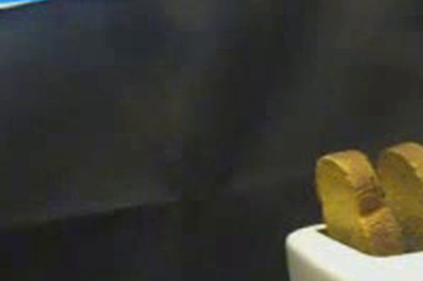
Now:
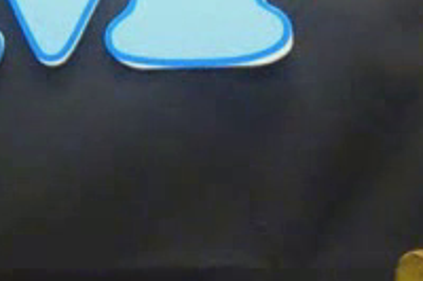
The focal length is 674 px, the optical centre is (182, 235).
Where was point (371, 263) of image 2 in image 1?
[294, 177]
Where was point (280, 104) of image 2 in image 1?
[165, 21]
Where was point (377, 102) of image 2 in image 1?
[275, 2]
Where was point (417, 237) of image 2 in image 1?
[337, 141]
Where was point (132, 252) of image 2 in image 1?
[29, 208]
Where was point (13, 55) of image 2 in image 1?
out of view
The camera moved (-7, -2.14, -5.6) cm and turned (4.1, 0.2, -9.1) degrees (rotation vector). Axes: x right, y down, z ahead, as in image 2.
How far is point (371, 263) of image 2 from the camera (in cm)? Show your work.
In image 1: (294, 177)
Lens distortion: too large to triangulate
Depth by eye ~ 53.2 cm
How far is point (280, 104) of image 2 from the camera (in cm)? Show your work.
In image 1: (165, 21)
Lens distortion: too large to triangulate
Depth by eye ~ 52.5 cm
